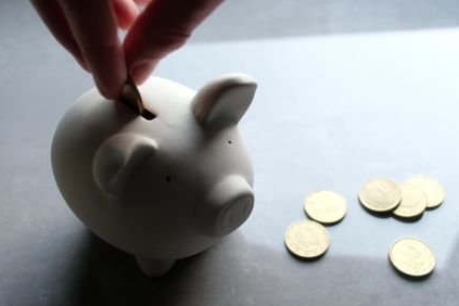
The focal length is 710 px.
Based on the photo, the length of the pig's snout is estimated at 1 inch.
Comparing how far the gold coin located at (307, 239) and the pig's snout are from the camera, the nearer is the pig's snout.
The Euclidean distance from the pig's ear located at (224, 98) to the pig's snout located at (225, 207) measures 2 inches.
For the pig's leg located at (154, 266) versus the piggy bank located at (157, 167), closer to the camera is the piggy bank.
From the image, the width of the piggy bank located at (157, 167) is estimated at 3 inches.
